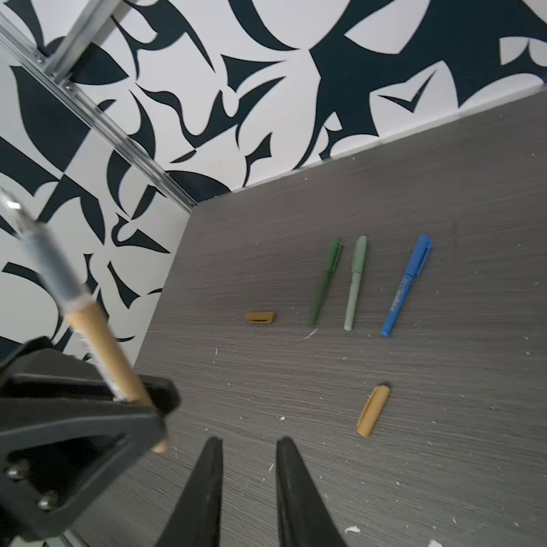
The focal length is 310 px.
L/R offset to the blue pen cap from the tips? Tell me briefly.
I'd say 9.0 inches right.
L/R offset to the dark green pen near (335, 245) from the tips? Tell me briefly.
My estimate is 5.5 inches right.
What forward advance puts the fingertips level with the pale green pen near (363, 240)? Tell me briefly.
Looks like 14.4 inches.
Tell me which way, left or right, the TCP should go for the pale green pen near (363, 240). Tell me briefly.
Should be right.
Teleop check — nudging the hand 5 inches forward, would it still be short of the blue pen cap? Yes or no?
yes
How far should the end effector advance along its axis to be level with the dark green pen near (335, 245)? Tell me briefly.
I'd say 15.3 inches.
